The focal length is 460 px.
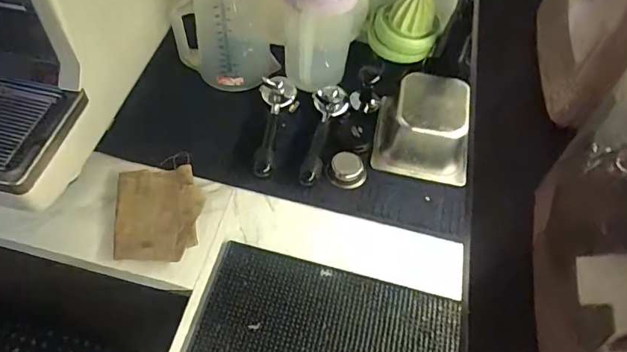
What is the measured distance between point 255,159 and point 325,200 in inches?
5.41

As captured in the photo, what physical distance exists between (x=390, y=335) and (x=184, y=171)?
40.9 centimetres

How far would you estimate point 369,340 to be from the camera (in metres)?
0.633

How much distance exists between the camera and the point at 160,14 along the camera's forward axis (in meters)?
0.814

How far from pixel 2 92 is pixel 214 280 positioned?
15.70 inches

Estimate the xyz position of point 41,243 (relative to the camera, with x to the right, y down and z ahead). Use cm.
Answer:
(-41.2, 10.3, 66.4)

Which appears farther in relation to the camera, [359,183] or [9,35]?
[359,183]

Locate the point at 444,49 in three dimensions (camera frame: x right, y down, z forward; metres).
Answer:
(0.226, -0.219, 0.811)

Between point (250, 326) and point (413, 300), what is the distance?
235 mm

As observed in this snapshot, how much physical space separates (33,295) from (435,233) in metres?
1.237

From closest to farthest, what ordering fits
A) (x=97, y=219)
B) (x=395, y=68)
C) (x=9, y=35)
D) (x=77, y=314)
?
1. (x=9, y=35)
2. (x=97, y=219)
3. (x=395, y=68)
4. (x=77, y=314)

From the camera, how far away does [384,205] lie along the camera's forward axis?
744mm

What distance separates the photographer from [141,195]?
0.710m

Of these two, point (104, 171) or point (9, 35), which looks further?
point (104, 171)

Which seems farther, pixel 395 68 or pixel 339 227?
pixel 395 68

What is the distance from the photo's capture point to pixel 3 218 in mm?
645

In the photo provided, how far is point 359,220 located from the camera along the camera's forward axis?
731 millimetres

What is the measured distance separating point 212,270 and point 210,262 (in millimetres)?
13

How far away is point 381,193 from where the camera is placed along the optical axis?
75.7 centimetres

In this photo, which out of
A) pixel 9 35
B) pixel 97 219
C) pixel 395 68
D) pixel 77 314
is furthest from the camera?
pixel 77 314

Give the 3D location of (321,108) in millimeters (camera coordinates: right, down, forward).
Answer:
(13, -118, 801)

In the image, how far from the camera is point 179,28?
2.763 feet

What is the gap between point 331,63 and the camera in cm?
87.5
